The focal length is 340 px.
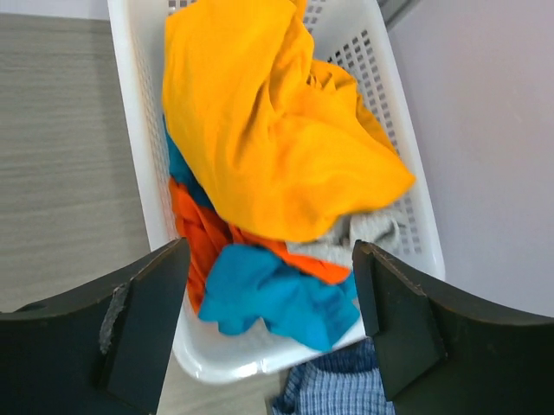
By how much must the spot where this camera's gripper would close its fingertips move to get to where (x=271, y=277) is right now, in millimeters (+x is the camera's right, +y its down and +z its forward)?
(-3, 35, 109)

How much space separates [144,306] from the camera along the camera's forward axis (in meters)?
0.10

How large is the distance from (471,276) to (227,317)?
260mm

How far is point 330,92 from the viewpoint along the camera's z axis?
1.036ft

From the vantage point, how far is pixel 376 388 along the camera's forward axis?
331 mm

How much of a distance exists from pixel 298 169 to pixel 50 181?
24.4 centimetres

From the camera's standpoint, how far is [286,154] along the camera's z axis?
0.843 ft

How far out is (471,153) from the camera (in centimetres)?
33.7

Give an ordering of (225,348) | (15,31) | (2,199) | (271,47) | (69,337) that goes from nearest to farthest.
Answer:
(69,337) < (271,47) < (225,348) < (2,199) < (15,31)

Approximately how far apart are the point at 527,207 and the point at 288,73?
237 mm

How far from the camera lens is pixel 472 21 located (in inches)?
12.50

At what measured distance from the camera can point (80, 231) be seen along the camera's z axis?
0.33 m

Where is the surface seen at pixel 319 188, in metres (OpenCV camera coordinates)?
(0.032, -0.015, 0.260)

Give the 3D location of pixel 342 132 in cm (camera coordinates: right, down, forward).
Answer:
(5.2, -6.1, 27.8)

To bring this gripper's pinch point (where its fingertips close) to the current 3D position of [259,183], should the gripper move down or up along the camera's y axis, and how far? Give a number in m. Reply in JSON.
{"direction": "up", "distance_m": 0.034}

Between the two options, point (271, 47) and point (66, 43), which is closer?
point (271, 47)

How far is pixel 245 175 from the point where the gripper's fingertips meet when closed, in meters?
0.09

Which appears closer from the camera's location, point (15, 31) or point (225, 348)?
point (225, 348)

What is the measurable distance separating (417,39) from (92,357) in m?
0.43

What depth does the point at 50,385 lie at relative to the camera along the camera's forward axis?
62 millimetres

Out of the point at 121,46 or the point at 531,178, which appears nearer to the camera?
the point at 121,46

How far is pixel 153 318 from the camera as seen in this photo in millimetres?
105

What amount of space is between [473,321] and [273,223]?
189 mm

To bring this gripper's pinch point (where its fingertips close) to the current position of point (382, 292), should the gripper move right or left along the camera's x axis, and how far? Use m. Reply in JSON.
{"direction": "right", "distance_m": 0.038}

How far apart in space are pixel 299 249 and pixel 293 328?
6.1 centimetres

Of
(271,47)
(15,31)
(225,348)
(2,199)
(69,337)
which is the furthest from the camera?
(15,31)

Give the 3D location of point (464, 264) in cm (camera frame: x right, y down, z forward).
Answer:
(19.9, 6.2, 36.0)
